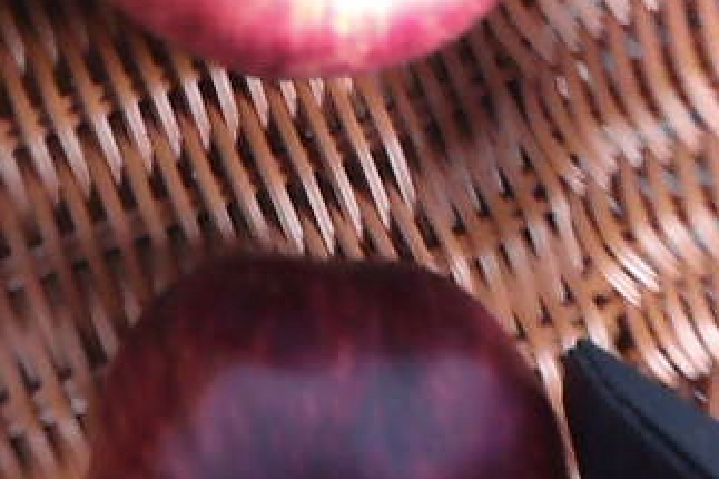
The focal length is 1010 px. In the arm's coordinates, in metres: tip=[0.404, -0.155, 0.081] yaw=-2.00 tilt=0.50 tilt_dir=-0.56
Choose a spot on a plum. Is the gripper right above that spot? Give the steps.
Plum: pixel (319, 464)
Going straight down, the gripper lands at: (274, 376)
Offset right in the picture ≈ 0.004 m
Offset up in the picture ≈ -0.008 m
Picture right, in the arm's axes = (cos(yaw), sin(yaw)) = (cos(-2.00), sin(-2.00)) = (-0.416, -0.909)
Picture up, in the arm's axes = (-sin(yaw), cos(yaw)) = (0.909, -0.416)
Move = offset right × picture right + offset up × picture up = 0.004 × (-0.416, -0.909) + (-0.008) × (0.909, -0.416) = (-0.009, 0.000) m
Target = tip + move = (0.404, -0.155) + (-0.009, 0.000) = (0.395, -0.155) m
Length of the move = √((-0.009)² + 0.000²) = 0.009 m
Lined up (within 0.02 m)? 0.009 < 0.02, so yes
